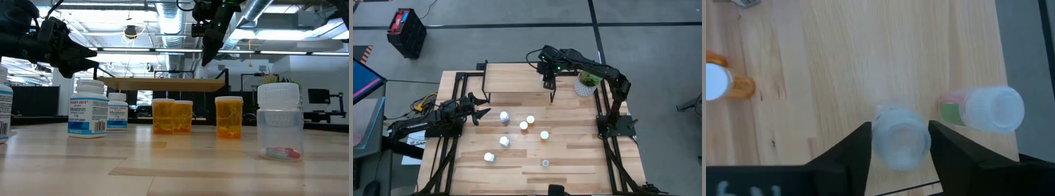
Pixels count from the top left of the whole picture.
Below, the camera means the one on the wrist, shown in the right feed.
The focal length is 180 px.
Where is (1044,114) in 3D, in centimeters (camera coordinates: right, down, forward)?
(99.0, 8.8, 108.1)

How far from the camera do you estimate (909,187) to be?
163 mm

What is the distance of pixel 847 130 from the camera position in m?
0.16

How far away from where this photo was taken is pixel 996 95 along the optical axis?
0.11 m

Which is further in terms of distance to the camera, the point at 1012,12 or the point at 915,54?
the point at 1012,12

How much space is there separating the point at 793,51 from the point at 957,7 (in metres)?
0.25

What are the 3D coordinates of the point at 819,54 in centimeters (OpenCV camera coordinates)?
(-5.6, -4.0, 15.6)

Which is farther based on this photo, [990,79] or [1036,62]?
[1036,62]

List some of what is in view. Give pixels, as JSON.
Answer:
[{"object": "clear bottle", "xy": [901, 138]}]

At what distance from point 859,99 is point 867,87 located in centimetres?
1.3

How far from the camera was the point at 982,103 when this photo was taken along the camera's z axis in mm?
115

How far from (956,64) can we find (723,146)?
348 mm

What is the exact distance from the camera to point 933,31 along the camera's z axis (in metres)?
0.17

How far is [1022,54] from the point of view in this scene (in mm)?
1077

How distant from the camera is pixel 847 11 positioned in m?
0.16

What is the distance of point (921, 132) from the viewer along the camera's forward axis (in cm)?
9.8

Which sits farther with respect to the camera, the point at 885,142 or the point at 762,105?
the point at 762,105

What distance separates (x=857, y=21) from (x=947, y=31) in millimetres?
89
